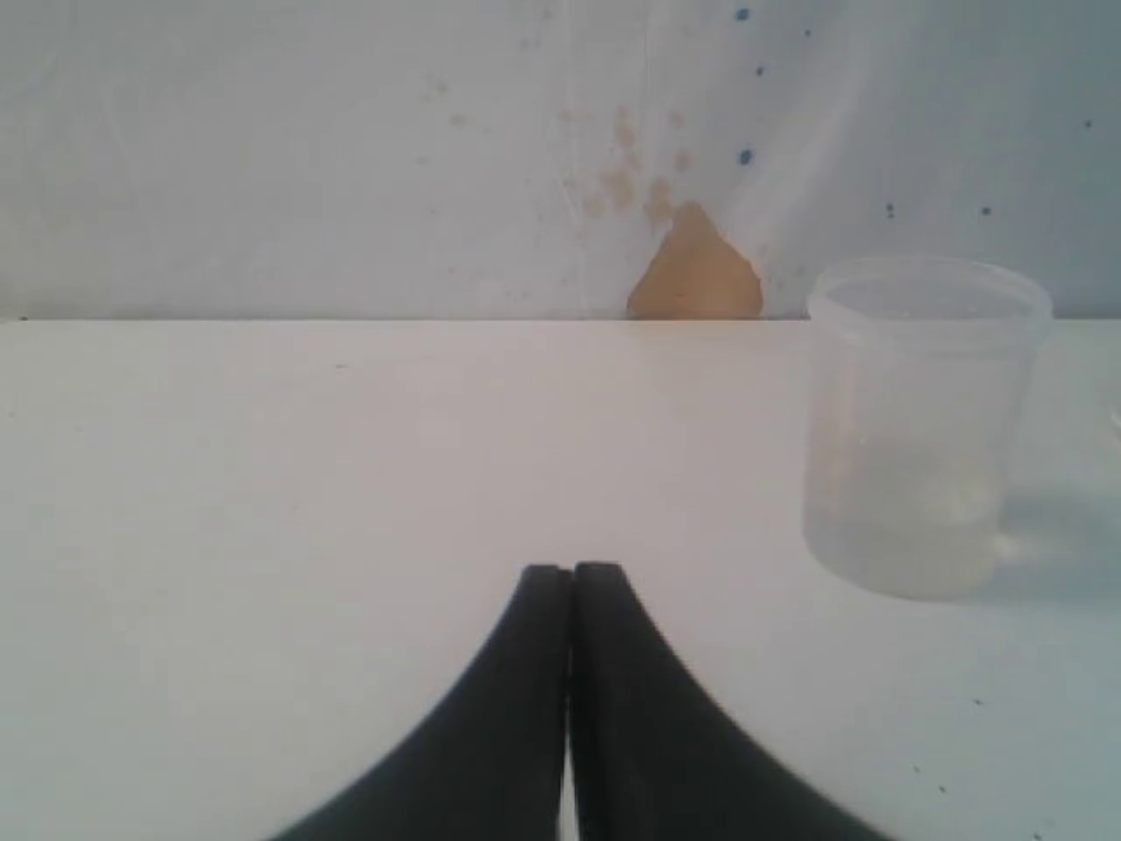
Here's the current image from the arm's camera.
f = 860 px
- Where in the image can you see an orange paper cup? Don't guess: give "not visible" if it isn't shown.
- not visible
